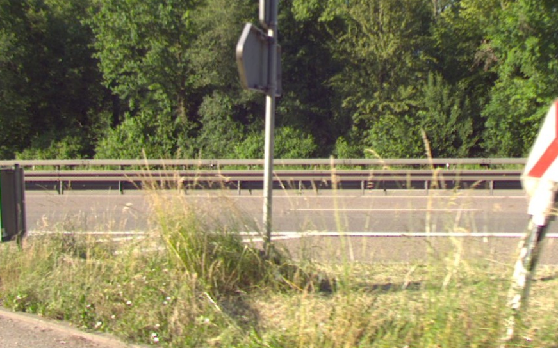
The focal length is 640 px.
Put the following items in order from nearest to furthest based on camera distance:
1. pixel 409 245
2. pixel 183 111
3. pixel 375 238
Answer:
pixel 409 245
pixel 375 238
pixel 183 111

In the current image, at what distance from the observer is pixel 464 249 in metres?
8.98

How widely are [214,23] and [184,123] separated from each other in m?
7.93

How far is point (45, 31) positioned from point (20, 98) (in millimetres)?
5586

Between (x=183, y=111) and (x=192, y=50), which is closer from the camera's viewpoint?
(x=192, y=50)

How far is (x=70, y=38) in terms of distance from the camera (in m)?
50.4

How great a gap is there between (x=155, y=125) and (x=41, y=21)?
16.0m

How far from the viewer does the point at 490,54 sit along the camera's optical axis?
35.0 meters

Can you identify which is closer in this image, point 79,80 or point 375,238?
point 375,238

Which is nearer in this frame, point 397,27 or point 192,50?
point 192,50

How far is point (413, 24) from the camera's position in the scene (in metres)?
47.3

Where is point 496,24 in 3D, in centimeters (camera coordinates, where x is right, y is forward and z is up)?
(1379, 4074, 924)

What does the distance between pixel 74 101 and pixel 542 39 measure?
34.3m

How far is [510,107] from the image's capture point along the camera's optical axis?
4083 centimetres

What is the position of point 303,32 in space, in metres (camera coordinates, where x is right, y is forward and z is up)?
(1.62, 43.29, 9.39)

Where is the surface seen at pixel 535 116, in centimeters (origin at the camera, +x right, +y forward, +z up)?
(1460, 3688, 321)

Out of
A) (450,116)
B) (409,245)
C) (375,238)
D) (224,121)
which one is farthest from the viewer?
(224,121)

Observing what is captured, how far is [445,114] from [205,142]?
1489 centimetres

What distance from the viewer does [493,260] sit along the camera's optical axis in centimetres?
824

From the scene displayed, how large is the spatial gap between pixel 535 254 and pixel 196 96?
38.8 m

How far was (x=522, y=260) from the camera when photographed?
819 centimetres

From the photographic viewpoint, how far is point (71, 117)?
5119 cm

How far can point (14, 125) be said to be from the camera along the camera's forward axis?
150 ft
